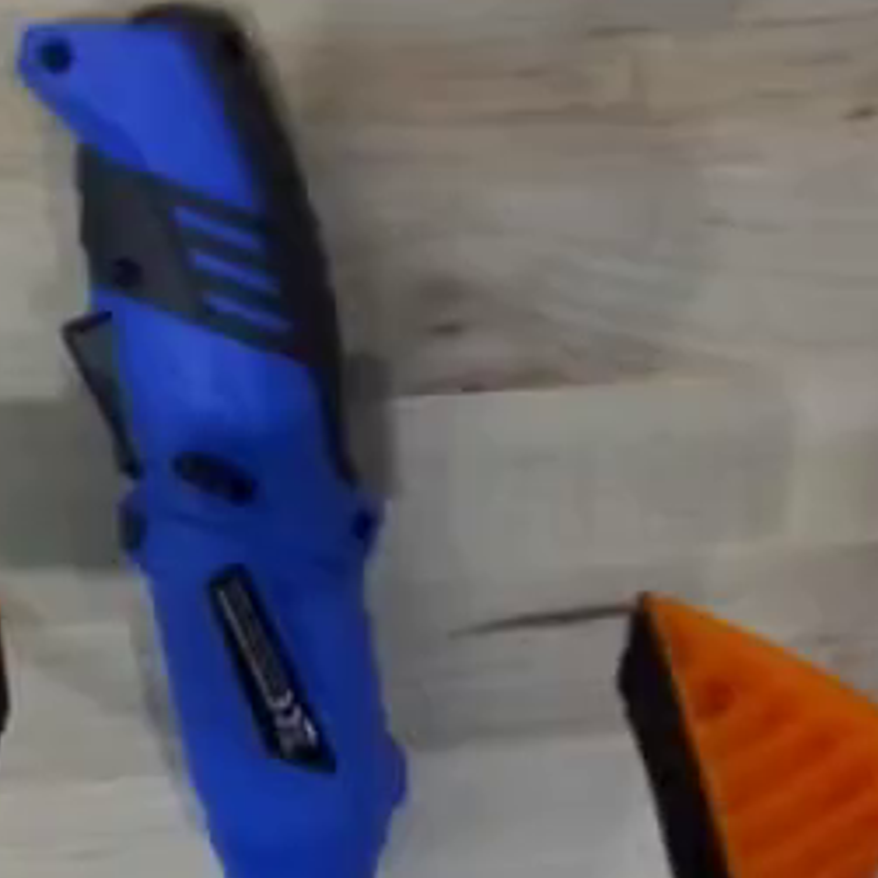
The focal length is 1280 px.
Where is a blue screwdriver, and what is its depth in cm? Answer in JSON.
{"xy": [204, 341], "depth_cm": 25.5}
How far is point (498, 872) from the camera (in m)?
0.35
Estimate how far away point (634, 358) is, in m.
0.30
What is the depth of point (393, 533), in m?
0.31
